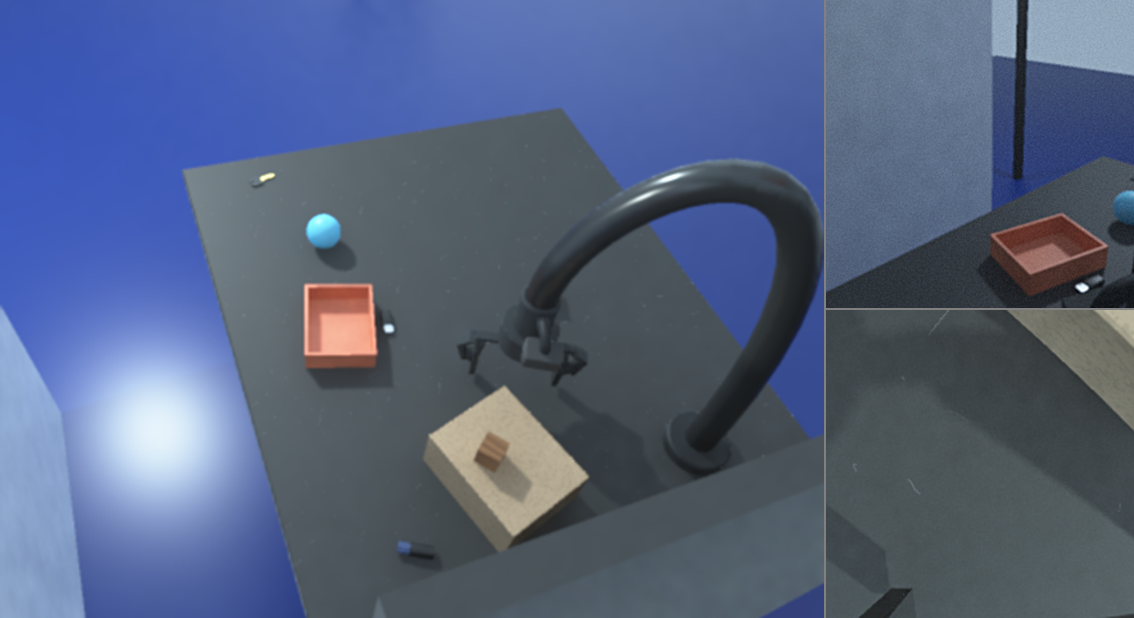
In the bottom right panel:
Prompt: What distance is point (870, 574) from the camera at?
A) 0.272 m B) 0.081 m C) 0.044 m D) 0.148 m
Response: D

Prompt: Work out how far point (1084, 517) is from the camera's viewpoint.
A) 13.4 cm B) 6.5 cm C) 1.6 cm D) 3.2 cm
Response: A

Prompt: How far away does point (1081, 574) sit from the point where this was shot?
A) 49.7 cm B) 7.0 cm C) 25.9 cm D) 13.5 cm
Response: D

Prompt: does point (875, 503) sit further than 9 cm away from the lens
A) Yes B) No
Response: A

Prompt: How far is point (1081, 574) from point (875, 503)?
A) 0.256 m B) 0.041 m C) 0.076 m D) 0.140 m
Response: C

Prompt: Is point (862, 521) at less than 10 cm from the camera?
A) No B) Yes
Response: A

